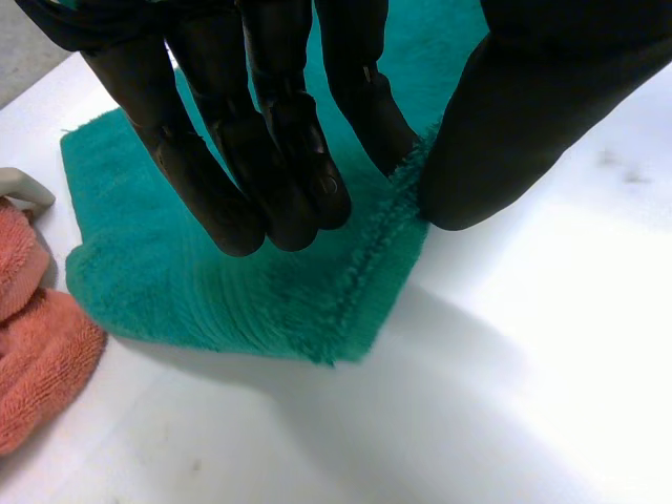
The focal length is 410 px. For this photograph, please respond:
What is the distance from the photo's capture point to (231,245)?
121 millimetres

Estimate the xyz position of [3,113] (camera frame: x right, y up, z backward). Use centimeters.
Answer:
(-42.0, 17.9, -51.6)

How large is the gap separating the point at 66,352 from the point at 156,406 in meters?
0.058

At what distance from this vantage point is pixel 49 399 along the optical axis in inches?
7.84

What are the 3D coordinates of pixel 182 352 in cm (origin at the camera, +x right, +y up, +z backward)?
(-7.9, -5.0, -21.0)

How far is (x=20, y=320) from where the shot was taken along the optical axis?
0.799 ft

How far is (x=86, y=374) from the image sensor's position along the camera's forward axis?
212 mm

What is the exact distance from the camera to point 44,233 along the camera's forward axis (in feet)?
1.011

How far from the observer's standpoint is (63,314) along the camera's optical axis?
0.233 m

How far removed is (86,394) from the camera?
0.209 m

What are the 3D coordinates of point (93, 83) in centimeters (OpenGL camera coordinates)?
(-28.4, 20.1, -47.7)

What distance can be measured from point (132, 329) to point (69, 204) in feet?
0.561

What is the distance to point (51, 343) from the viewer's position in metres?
0.215

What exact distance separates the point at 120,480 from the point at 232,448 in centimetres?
5.3

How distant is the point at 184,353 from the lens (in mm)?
210

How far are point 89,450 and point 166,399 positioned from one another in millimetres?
41

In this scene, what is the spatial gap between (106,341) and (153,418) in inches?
2.28
